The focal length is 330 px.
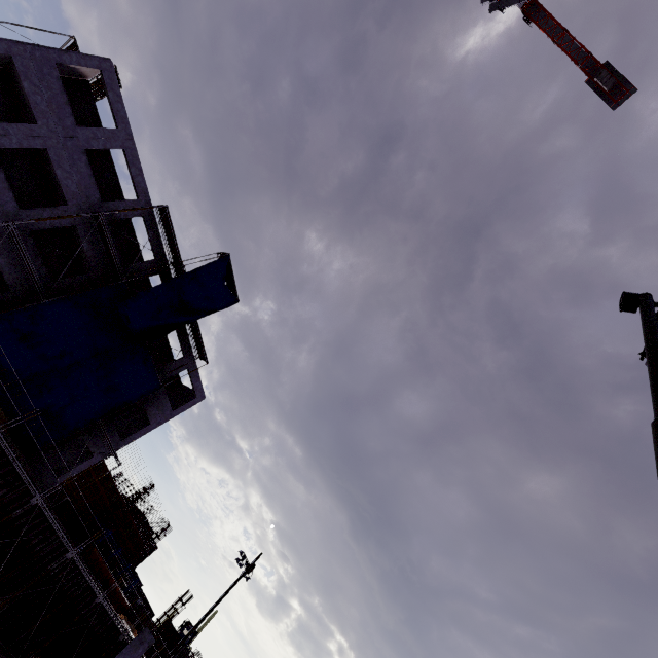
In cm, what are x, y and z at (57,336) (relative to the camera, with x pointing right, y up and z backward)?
(-1519, -43, -1838)

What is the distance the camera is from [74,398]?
1966 centimetres

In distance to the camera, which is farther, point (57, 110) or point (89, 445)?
point (89, 445)

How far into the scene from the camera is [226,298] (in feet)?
87.0

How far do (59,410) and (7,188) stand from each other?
40.1 ft

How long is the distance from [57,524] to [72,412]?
6.26 meters

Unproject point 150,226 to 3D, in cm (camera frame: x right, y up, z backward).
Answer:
(-1229, 705, -2267)

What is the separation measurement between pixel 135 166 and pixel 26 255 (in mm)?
8601

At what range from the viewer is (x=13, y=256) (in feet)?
57.8

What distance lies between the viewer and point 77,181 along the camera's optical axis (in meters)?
19.1

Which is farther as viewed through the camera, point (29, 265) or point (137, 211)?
point (137, 211)

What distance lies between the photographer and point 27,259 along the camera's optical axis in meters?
16.8

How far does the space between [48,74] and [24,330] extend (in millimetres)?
13482

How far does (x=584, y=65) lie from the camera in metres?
52.4

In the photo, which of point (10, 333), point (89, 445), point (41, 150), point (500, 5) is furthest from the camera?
point (500, 5)

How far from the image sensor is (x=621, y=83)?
50.4 metres

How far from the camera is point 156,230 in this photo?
2305 cm

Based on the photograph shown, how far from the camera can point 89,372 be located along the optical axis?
65.7 ft

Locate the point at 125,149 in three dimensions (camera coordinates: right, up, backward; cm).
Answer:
(-1273, 1125, -2062)

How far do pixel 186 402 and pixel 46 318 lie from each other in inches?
494

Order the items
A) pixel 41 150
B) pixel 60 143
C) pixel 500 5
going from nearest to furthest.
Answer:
pixel 60 143 < pixel 41 150 < pixel 500 5

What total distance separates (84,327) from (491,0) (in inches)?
2778

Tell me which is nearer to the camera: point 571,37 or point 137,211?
point 137,211
